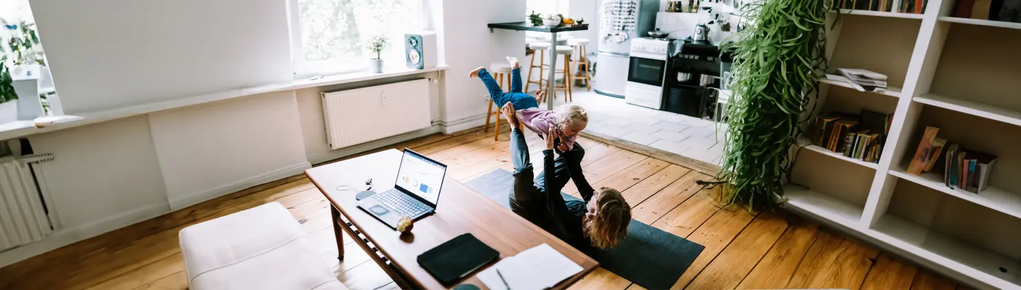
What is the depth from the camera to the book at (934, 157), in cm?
258.4
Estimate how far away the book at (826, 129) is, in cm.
294.1
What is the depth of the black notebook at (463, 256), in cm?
171.6
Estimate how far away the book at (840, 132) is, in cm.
286.6
